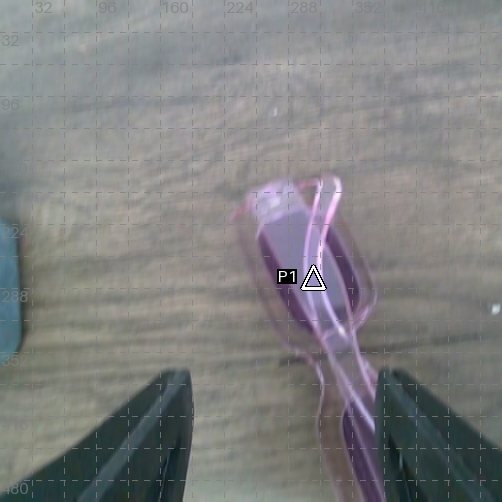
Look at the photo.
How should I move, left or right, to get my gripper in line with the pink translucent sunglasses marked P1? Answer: Right.
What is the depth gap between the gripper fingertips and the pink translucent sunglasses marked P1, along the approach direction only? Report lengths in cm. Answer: 7.6cm.
